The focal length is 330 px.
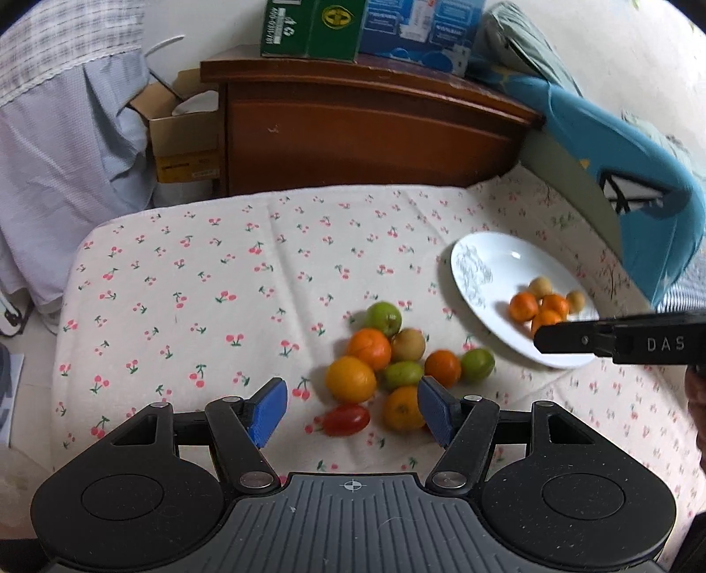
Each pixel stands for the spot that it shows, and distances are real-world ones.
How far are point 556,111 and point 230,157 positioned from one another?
48.4cm

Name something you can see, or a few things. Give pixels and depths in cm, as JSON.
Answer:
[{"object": "red tomato", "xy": [347, 419], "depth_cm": 20.4}, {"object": "green carton", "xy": [313, 26], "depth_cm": 27.4}, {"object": "open cardboard box", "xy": [185, 132], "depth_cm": 44.6}, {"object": "orange", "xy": [403, 407], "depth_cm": 20.6}, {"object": "cherry-print cloth", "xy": [198, 287], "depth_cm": 27.1}, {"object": "brown wooden cabinet", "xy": [366, 128], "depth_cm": 40.0}]

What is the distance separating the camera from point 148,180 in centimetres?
50.1

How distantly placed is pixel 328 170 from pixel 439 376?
0.33 m

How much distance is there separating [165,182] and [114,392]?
0.47m

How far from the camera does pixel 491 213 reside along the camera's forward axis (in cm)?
45.9

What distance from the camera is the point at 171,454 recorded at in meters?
0.06

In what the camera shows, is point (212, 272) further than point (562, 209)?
No

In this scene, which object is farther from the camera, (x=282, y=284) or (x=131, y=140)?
(x=131, y=140)

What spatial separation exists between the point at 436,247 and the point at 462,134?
0.669 feet

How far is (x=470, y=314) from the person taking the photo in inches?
12.16

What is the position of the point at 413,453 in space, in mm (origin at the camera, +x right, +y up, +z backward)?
(40, -102, -207)

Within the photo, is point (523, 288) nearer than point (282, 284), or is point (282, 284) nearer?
point (282, 284)

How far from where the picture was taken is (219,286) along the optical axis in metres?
0.28

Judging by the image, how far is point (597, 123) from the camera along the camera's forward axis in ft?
0.99

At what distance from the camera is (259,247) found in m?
0.32

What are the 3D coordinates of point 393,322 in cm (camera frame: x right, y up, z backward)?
(3.1, -1.4, -25.5)

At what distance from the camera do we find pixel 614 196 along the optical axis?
0.30m
